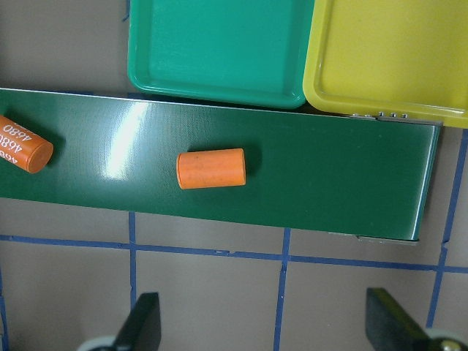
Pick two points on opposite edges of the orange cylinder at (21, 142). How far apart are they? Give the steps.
Real size ≈ 4.5 cm
Opposite edges: (11, 162), (28, 130)
Size in the image = √((28 - 11)² + (162 - 130)²) = 36 px
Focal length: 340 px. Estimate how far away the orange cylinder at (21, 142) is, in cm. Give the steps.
Depth = focal length · real size / size in the image = 340 · 4.5 / 36 = 42.5 cm
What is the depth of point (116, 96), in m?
0.504
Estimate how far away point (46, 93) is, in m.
0.436
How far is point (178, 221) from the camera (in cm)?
53.6
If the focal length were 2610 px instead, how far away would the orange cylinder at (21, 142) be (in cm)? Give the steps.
Depth = focal length · real size / size in the image = 2610 · 4.5 / 36 = 326.2 cm
